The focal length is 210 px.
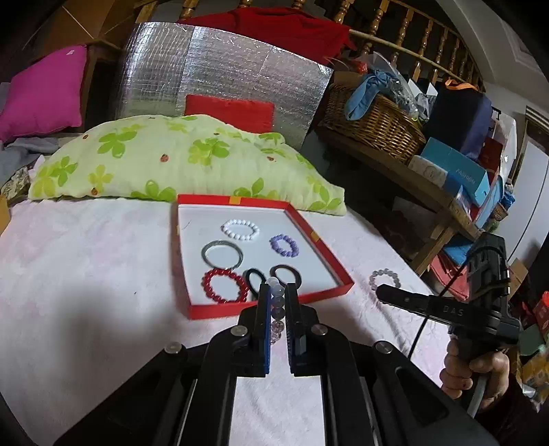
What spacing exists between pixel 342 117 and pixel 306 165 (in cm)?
28.2

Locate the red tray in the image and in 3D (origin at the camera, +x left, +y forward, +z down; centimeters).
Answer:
(324, 251), at (-9.8, 40.4, 3.1)

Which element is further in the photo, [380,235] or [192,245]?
[380,235]

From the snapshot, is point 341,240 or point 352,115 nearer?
point 341,240

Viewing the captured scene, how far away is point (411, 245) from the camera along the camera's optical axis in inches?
31.21

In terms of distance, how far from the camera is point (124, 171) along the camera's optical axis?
13.09 inches

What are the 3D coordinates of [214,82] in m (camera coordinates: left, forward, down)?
(0.268, 0.733, -0.686)

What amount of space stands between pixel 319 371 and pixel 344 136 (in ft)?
3.045

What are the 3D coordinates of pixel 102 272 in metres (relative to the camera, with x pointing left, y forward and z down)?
(0.235, 0.214, 0.051)

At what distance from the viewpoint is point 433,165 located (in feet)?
1.978

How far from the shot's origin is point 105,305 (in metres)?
0.183

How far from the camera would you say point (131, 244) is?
0.276 m

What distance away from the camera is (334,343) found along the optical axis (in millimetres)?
70

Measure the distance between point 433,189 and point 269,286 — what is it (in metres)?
0.599

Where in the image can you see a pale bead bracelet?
(277,309)

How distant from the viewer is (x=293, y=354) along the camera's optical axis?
72mm

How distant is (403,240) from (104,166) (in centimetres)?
108.5

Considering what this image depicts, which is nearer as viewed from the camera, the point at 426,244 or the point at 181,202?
the point at 181,202

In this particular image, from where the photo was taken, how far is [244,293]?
0.272 m
